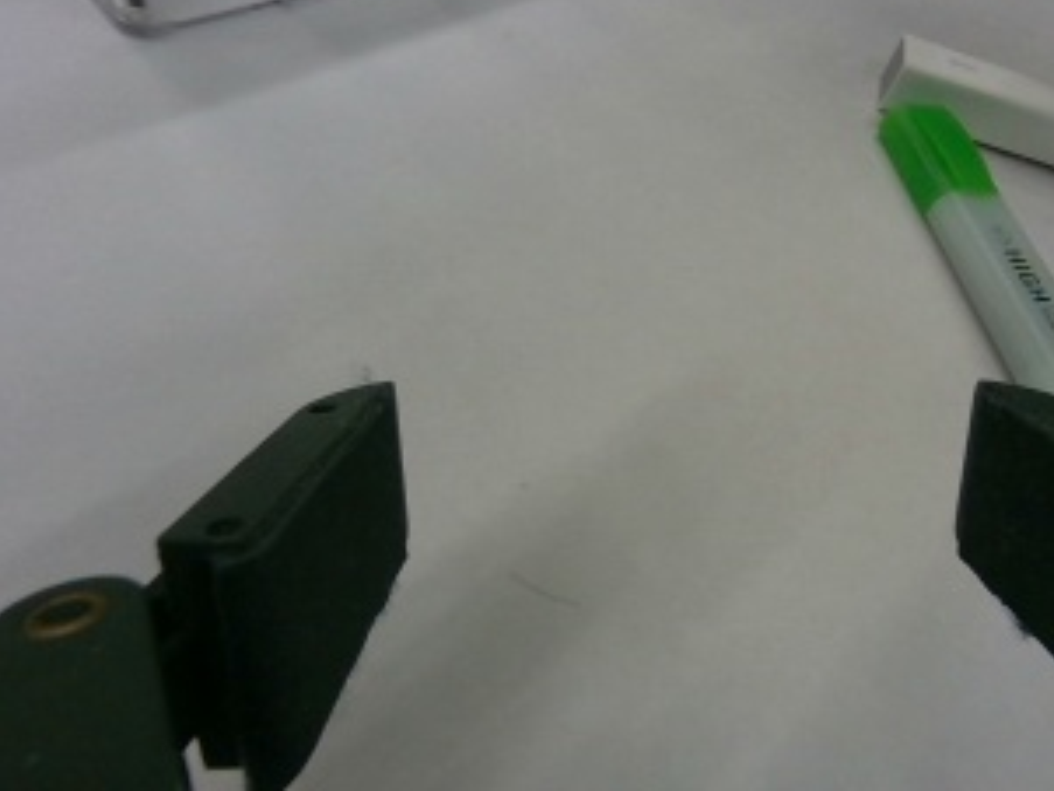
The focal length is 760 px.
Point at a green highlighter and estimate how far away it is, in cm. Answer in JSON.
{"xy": [1052, 358], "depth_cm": 19.8}
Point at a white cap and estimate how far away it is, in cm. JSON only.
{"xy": [1027, 117], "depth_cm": 25.3}
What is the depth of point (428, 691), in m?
0.132
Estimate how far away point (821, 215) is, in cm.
22.6
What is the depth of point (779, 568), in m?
0.162
